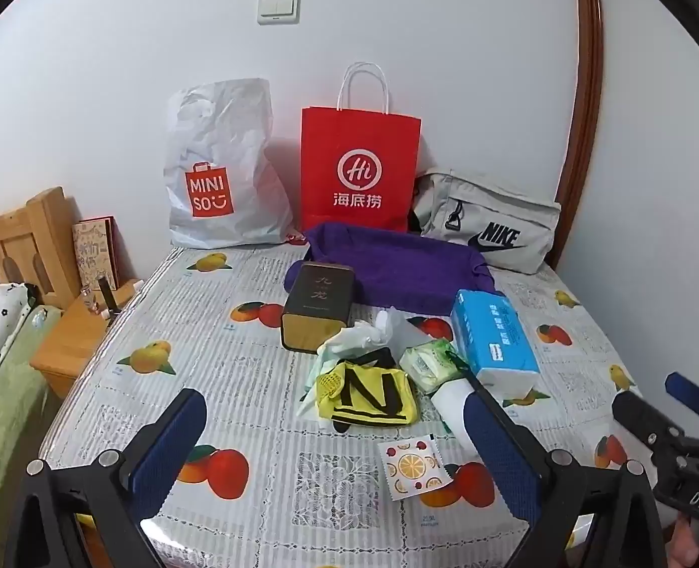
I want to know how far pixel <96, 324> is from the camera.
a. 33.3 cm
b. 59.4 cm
b.
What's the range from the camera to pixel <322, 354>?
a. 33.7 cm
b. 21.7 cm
a.
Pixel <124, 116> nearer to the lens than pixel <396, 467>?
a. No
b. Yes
a.
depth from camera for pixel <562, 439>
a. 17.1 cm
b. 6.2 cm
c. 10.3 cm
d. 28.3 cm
d.
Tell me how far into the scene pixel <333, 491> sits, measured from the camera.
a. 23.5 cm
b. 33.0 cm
a.
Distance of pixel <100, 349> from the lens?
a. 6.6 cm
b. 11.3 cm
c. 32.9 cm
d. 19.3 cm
c.
